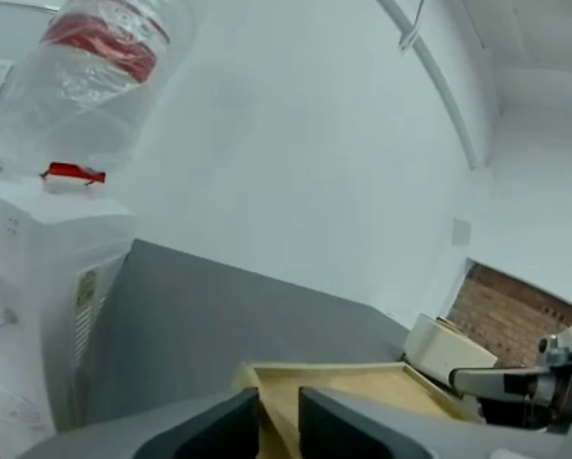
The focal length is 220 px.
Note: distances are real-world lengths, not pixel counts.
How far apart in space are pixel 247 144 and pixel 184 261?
0.365 m

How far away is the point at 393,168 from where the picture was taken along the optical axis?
0.965m

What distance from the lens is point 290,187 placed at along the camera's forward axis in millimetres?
730

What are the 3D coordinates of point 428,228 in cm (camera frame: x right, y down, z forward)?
(85.6, -3.7, 124.1)

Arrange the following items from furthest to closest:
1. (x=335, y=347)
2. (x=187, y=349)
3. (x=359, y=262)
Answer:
(x=359, y=262)
(x=335, y=347)
(x=187, y=349)

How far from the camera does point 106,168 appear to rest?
1.045ft

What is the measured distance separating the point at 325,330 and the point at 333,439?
0.441 meters

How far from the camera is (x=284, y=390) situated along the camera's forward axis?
0.113 meters

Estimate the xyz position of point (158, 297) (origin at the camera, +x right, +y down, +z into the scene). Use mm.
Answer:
(-199, 98, 302)

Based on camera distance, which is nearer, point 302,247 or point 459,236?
point 302,247

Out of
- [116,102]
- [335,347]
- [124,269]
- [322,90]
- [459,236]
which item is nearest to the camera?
[116,102]

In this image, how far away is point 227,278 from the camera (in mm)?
539

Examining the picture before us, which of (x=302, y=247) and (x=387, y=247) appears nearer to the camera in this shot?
(x=302, y=247)

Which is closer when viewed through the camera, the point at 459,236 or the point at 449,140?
the point at 449,140

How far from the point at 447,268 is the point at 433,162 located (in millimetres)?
799

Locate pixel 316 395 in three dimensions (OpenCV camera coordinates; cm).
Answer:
(1.5, 7.5, 8.3)

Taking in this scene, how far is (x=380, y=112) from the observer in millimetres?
860

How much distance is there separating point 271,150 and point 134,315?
22.68 inches

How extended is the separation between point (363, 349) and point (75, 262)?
58.1 cm

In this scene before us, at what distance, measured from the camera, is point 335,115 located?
76.0 centimetres

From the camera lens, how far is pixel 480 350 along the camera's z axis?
357mm

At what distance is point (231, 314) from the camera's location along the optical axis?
35.9 cm

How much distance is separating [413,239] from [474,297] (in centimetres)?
82.2
